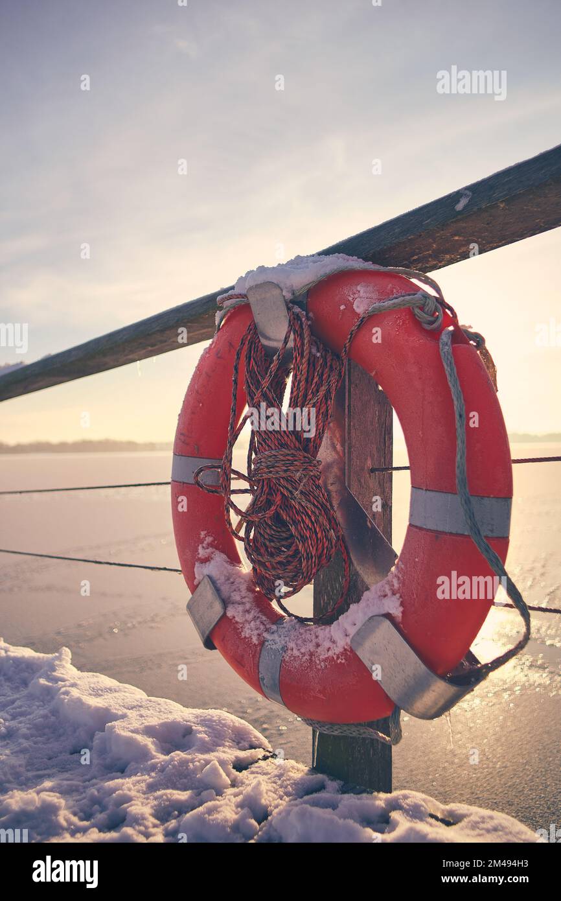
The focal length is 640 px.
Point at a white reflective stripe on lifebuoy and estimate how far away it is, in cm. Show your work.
Position in the image: (453, 513)
Edge pixels: (410, 507), (510, 519)
Size in pixels = √((510 − 410)² + (519 − 507)²) = 101 px
Physical size ≈ 14.8 cm
Distance = focal length × physical size ÷ size in pixels = 640 × 14.8 ÷ 101 = 93.8 cm
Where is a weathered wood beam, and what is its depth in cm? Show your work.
Position in the image: (330, 580)
Edge pixels: (351, 782), (366, 374)
Size in pixels = √((366 − 351)² + (782 − 374)²) = 408 px
Physical size ≈ 78.3 cm
Distance = focal length × physical size ÷ size in pixels = 640 × 78.3 ÷ 408 = 122.8 cm
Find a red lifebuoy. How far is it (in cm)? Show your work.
Position in the image: (427, 536)
Edge pixels: (309, 716), (403, 277)
Size in pixels = √((403 − 309)² + (716 − 277)²) = 449 px
Physical size ≈ 71.1 cm
Distance = focal length × physical size ÷ size in pixels = 640 × 71.1 ÷ 449 = 101.3 cm
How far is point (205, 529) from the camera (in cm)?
124.0
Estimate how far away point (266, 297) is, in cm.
111.1
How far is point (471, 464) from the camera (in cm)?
93.2
